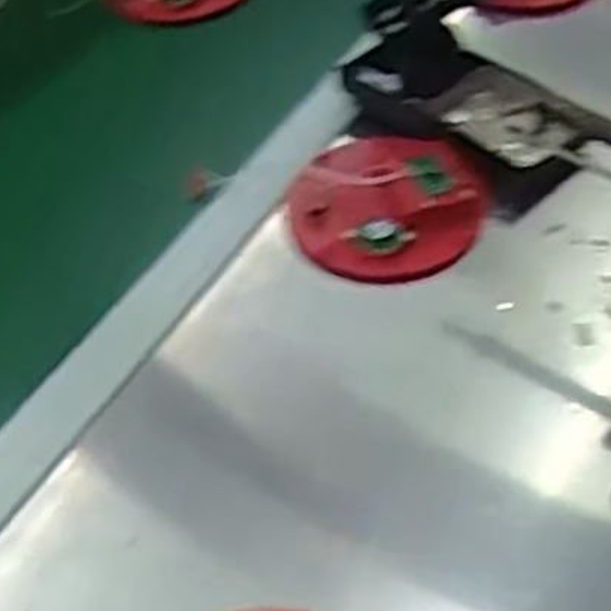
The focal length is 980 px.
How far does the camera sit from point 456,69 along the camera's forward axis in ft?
2.26

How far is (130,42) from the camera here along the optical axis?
2.834 feet

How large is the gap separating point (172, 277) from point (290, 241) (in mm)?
95

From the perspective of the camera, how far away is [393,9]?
0.64 meters

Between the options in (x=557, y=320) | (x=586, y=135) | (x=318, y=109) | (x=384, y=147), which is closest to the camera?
(x=586, y=135)

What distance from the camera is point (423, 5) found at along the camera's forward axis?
2.056ft

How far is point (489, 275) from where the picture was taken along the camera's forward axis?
0.57 meters

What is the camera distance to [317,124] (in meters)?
0.72

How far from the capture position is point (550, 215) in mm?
593

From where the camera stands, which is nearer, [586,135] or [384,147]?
[586,135]

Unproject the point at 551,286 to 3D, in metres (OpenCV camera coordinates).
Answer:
(0.143, -0.011, 0.560)

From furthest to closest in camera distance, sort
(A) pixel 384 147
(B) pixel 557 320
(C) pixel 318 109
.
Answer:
(C) pixel 318 109 → (A) pixel 384 147 → (B) pixel 557 320

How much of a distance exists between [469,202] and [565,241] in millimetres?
62

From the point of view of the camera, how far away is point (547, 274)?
565 mm

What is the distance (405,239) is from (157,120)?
426 mm

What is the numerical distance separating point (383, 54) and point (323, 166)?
11.3cm

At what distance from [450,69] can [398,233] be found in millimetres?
175

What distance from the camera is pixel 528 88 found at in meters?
0.67

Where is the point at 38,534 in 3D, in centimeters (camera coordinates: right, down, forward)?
(-12.9, 11.0, 47.8)

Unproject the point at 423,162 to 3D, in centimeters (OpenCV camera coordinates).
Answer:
(7.4, -8.9, 61.0)

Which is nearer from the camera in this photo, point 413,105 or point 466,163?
point 466,163
